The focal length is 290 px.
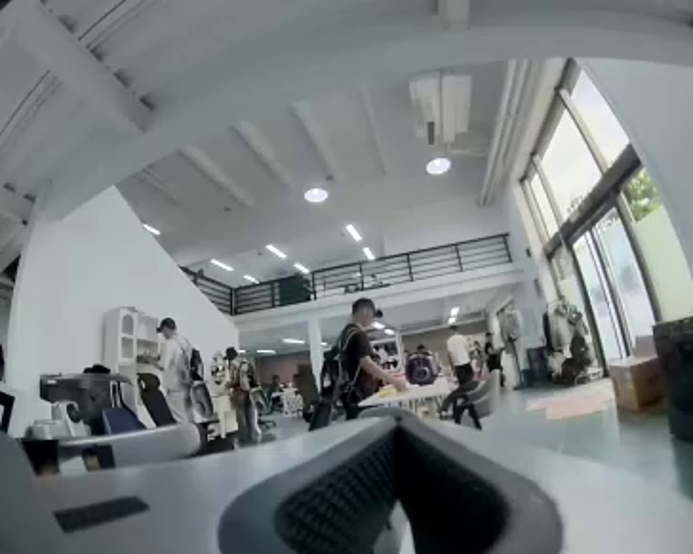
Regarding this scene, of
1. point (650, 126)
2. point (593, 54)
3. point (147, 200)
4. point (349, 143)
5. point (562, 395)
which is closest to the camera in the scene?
point (593, 54)

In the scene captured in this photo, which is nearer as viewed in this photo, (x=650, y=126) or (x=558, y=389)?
(x=650, y=126)

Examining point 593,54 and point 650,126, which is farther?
point 650,126

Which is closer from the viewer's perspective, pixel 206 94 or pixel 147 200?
pixel 206 94

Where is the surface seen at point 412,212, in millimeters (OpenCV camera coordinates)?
(1660, -1682, 7162)

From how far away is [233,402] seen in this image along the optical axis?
14.745 feet

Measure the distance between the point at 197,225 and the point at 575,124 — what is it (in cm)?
939.8

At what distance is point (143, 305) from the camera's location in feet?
11.805

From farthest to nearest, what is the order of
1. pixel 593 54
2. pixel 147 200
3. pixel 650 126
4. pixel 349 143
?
1. pixel 147 200
2. pixel 349 143
3. pixel 650 126
4. pixel 593 54

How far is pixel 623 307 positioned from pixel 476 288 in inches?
131.96

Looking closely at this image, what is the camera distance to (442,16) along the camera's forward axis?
108.9 cm

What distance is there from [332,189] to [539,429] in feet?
22.627

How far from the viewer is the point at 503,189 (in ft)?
20.048

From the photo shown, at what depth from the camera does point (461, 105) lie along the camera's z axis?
4.518 m

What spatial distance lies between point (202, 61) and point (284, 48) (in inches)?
20.05

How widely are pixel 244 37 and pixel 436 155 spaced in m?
5.606

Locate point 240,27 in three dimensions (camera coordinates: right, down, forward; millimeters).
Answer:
(-626, -1314, 1257)

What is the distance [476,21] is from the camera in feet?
3.410

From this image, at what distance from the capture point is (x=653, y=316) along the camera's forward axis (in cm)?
220.7

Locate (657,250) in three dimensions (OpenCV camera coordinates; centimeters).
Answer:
(346.9, -30.6, 208.8)

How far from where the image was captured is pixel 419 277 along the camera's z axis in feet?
22.051

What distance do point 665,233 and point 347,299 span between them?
6.070 m

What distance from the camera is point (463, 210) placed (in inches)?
267.71
